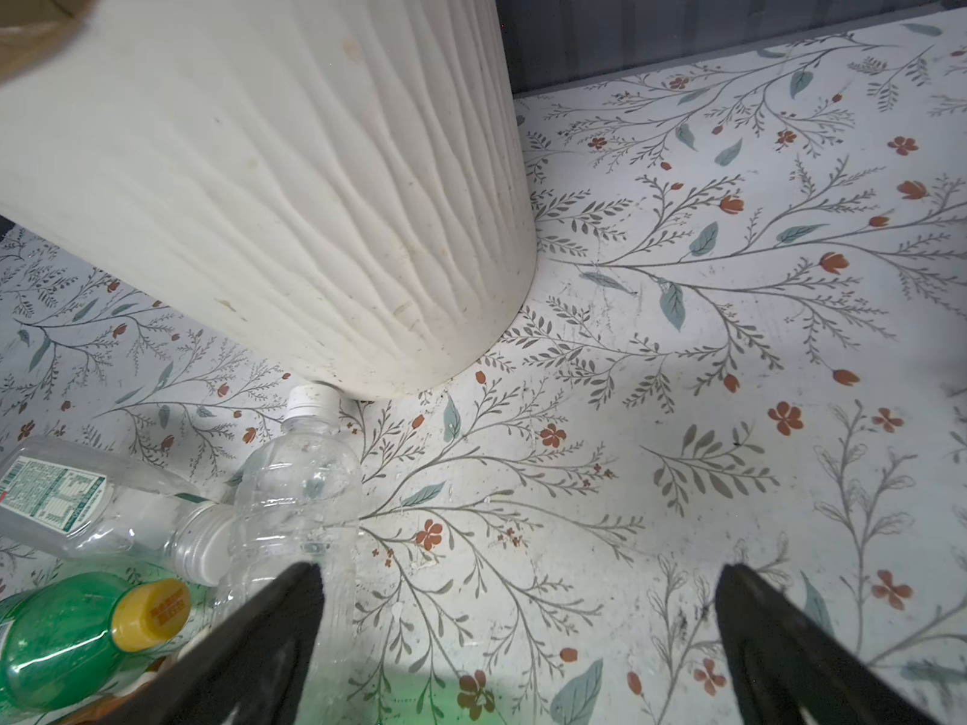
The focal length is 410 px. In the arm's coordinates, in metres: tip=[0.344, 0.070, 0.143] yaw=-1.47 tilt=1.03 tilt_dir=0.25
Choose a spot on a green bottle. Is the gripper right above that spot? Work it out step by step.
Green bottle: pixel (47, 645)
Where the gripper would land: (576, 603)
Offset right in the picture ≈ -0.265 m
Offset up in the picture ≈ -0.017 m
Picture right, in the arm's axes = (cos(yaw), sin(yaw)) = (cos(-1.47), sin(-1.47)) = (0.101, -0.995)
Picture up, in the arm's axes = (-sin(yaw), cos(yaw)) = (0.995, 0.101)
Move = offset right × picture right + offset up × picture up = -0.265 × (0.101, -0.995) + (-0.017) × (0.995, 0.101) = (-0.044, 0.262) m
Target = tip + move = (0.344, 0.070) + (-0.044, 0.262) = (0.300, 0.332) m
Distance to move = √((-0.044)² + 0.262²) = 0.266 m
Lined up (within 0.02 m)? 0.266 ≥ 0.02, so no
